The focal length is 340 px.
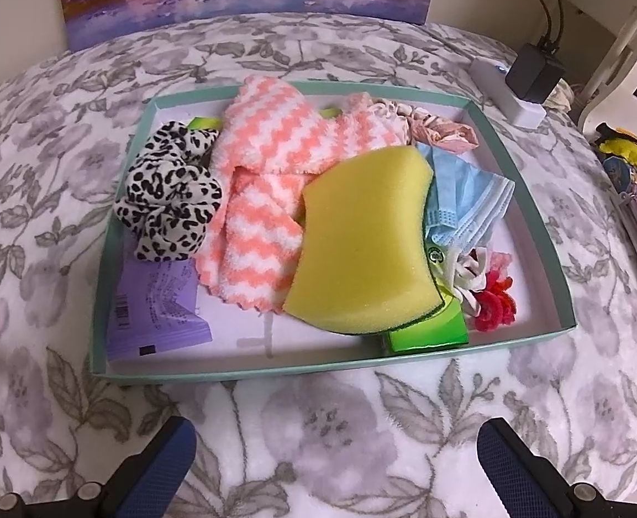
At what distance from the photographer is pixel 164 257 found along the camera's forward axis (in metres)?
0.14

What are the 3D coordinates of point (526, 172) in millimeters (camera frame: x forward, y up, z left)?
(280, 93, -198)

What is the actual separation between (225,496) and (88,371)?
11.0 cm

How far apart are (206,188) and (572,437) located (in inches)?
10.73

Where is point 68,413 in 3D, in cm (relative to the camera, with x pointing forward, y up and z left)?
(14.8, -8.3, 15.4)

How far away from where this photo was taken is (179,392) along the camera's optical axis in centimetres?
16.3

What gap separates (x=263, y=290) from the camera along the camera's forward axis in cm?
18.6

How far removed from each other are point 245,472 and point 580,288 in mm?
281

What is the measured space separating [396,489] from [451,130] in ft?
0.82

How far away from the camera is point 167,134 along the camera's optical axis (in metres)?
0.16

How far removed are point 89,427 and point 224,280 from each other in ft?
0.40

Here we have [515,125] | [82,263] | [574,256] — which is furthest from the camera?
[515,125]

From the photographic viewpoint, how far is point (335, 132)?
227 millimetres

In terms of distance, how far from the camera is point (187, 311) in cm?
16.5

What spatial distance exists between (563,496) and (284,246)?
16.6 centimetres

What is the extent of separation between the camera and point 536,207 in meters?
0.21

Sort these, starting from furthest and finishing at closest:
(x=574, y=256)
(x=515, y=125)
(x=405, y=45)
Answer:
1. (x=405, y=45)
2. (x=515, y=125)
3. (x=574, y=256)

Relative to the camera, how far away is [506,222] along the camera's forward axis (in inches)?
9.39

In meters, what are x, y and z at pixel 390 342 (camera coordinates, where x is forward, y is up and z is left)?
(0.163, -0.041, -0.036)

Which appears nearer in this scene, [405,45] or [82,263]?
[82,263]

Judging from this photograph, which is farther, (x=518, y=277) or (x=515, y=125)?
(x=515, y=125)

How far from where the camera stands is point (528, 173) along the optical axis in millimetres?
281
